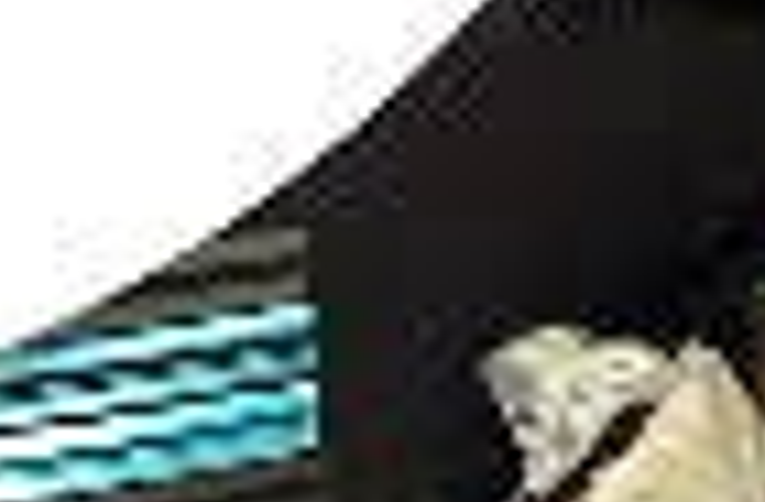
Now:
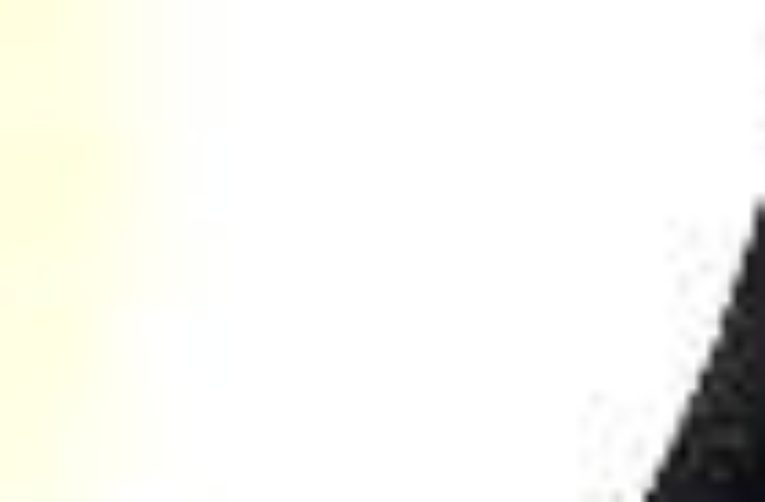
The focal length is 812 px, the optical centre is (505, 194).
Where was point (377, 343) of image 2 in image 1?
out of view
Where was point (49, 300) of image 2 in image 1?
out of view
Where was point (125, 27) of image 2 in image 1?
out of view
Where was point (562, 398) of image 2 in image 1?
out of view
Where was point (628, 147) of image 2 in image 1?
out of view
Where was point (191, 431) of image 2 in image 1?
out of view
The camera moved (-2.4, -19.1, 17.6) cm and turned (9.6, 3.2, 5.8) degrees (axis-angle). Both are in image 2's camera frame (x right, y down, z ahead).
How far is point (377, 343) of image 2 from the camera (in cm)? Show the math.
Same point in image 1: out of view, so can't triangulate
Estimated depth ≈ 17.3 cm
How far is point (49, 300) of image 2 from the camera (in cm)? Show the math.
Same point in image 1: out of view, so can't triangulate
Estimated depth ≈ 14.1 cm
